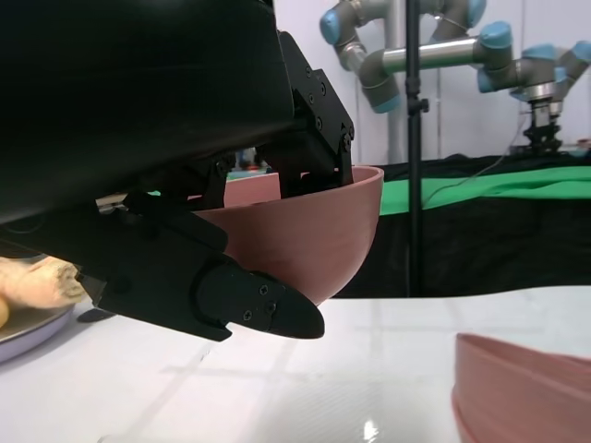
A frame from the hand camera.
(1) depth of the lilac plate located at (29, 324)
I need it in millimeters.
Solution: 352 mm
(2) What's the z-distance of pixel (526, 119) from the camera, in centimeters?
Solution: 103 cm
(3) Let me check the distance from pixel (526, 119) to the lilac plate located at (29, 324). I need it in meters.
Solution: 1.20 m
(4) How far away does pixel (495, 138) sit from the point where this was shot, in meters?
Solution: 1.72 m
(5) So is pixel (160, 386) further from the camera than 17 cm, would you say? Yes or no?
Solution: Yes
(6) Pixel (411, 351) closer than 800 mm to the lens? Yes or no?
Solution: Yes
